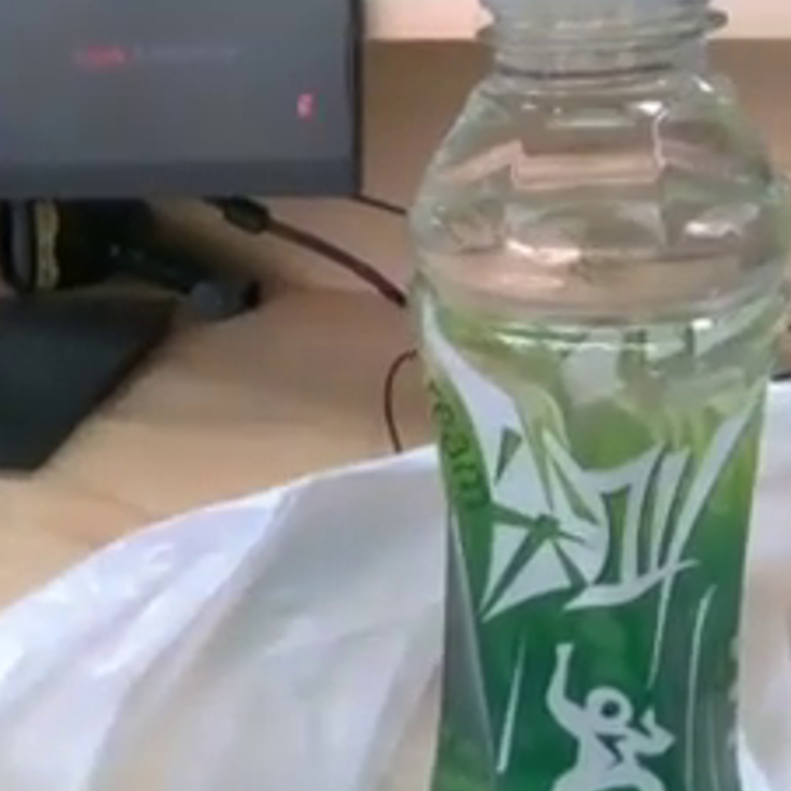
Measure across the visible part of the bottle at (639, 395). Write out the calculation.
True size ≈ 5.4 cm
Endpoints: (432, 395), (761, 395)
Size in the image = 761 - 432 = 329 px
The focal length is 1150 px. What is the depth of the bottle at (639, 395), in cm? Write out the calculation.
Distance = focal length × true size / size in the image = 1150 × 5.4 / 329 = 18.9 cm
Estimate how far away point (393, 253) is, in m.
0.606
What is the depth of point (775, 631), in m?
0.310
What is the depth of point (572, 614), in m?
0.205
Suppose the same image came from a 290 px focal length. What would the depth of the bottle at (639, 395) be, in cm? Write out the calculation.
Distance = focal length × true size / size in the image = 290 × 5.4 / 329 = 4.8 cm
